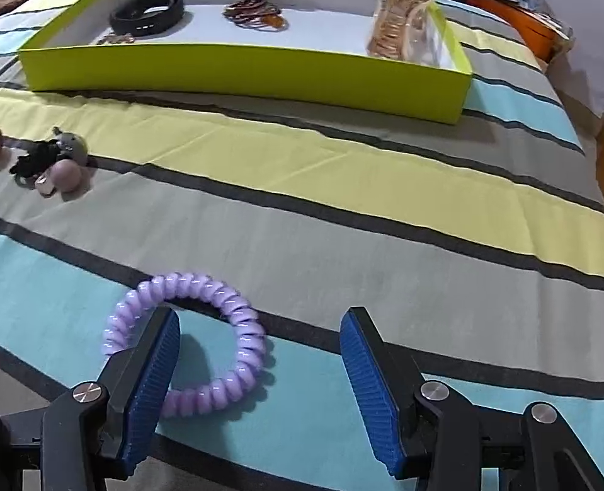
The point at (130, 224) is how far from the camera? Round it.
I'd say 15 cm.
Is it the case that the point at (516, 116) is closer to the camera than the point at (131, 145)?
nope
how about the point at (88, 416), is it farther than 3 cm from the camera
yep
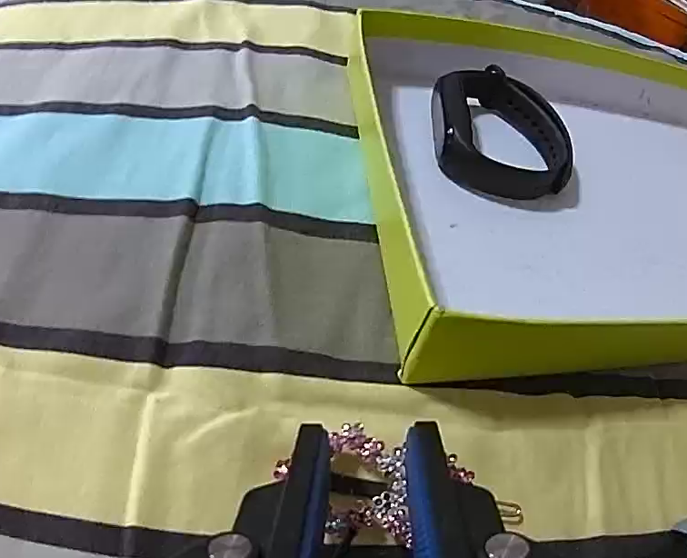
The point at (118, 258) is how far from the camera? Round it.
I'd say 16 cm.
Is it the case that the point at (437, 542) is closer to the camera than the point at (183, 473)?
yep
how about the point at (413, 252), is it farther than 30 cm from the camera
nope
